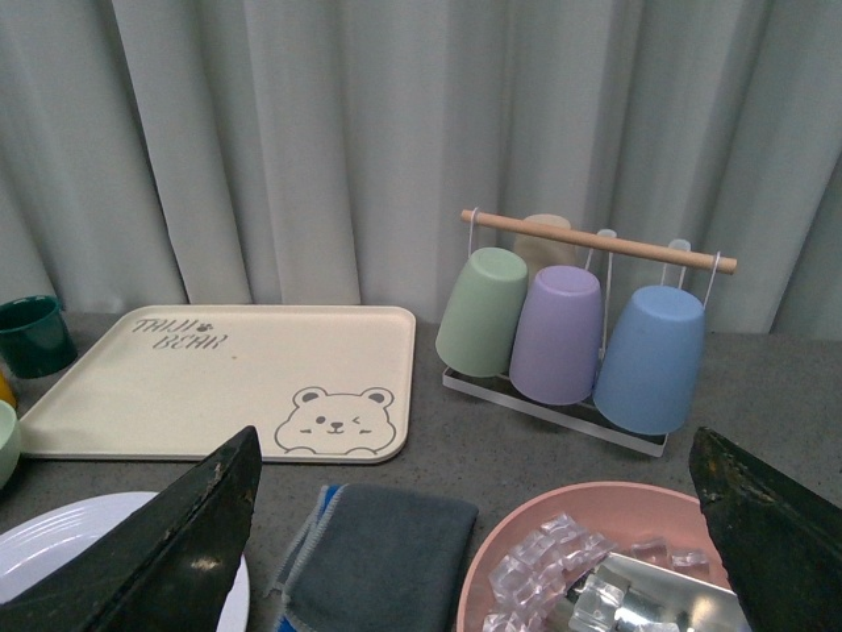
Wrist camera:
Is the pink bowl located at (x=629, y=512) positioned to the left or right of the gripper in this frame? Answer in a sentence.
I'd say right.
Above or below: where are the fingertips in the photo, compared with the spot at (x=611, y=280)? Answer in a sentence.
The fingertips appear below the spot at (x=611, y=280) in the photo.
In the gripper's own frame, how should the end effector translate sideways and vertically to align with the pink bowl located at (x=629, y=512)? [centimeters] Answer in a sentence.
Shift 12.3 cm to the right and 19.9 cm down.
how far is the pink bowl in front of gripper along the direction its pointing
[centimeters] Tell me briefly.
15.0 cm.
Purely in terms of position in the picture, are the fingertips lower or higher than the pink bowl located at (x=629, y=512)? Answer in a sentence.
The fingertips are higher in the picture.
